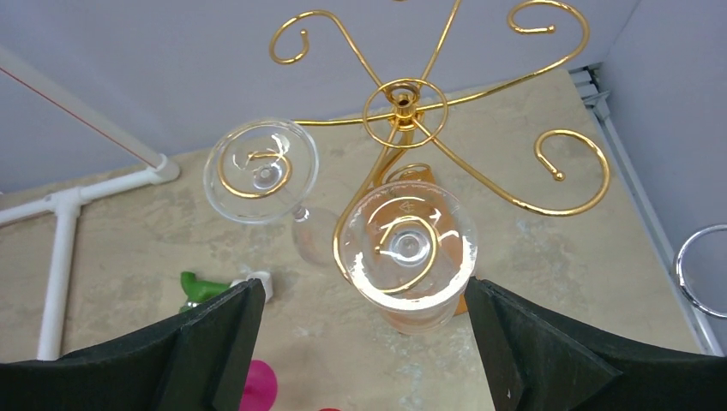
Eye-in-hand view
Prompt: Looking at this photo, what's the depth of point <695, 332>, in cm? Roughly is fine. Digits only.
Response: 46

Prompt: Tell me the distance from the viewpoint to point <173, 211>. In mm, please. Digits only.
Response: 629

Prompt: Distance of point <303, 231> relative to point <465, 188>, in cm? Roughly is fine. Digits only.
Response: 33

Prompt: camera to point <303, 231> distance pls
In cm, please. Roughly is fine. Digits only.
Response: 31

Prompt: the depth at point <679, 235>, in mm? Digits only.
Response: 512

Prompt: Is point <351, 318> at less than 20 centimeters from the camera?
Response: nope

